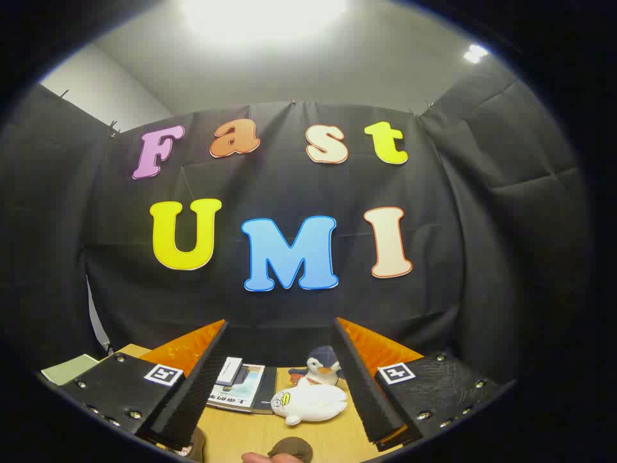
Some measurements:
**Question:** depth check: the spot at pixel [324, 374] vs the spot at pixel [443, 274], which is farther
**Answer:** the spot at pixel [443, 274]

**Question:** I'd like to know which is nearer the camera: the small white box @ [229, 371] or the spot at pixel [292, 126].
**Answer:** the small white box @ [229, 371]

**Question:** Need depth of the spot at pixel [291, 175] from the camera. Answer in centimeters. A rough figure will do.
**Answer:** 81 centimetres

